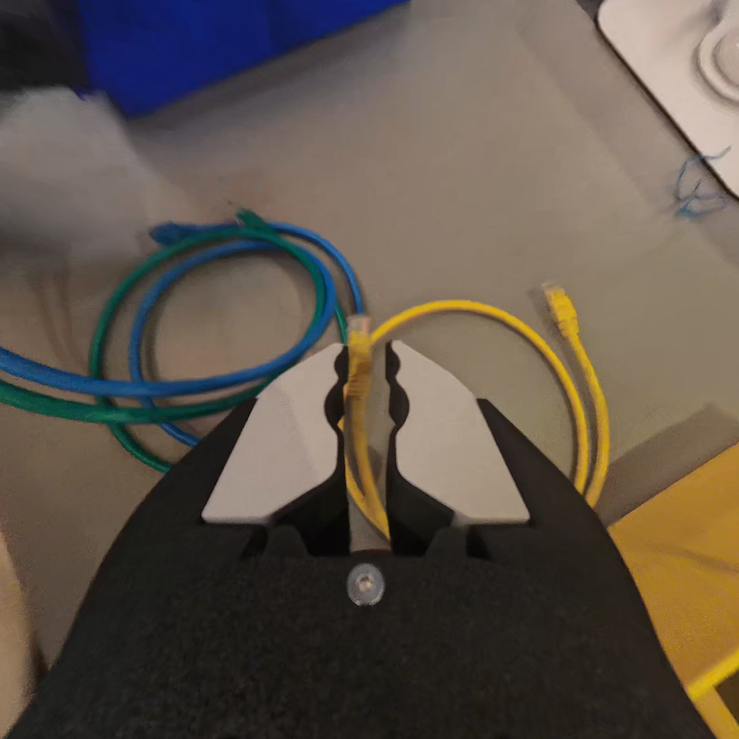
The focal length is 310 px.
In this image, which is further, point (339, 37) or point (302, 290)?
point (339, 37)

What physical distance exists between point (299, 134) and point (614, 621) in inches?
12.58

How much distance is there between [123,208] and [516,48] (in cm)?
35.2

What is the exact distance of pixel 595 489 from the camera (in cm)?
19.6

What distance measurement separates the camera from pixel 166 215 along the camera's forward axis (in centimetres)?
23.6

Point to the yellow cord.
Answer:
(569, 384)

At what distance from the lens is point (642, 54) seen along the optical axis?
0.860 ft

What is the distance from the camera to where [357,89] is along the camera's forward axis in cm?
25.9

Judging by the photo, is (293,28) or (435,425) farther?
(293,28)

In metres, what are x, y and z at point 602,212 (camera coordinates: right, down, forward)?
(0.180, -0.122, 0.241)

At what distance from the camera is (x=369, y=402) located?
213 millimetres

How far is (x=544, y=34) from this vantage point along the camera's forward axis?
0.27m

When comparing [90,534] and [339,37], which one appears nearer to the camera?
[90,534]

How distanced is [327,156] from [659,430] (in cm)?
31.5

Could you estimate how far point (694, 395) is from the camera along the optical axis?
21.6 centimetres

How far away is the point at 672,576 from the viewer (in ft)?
0.46

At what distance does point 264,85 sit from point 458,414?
32.2cm

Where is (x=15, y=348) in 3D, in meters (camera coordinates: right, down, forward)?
(-0.245, -0.014, 0.214)
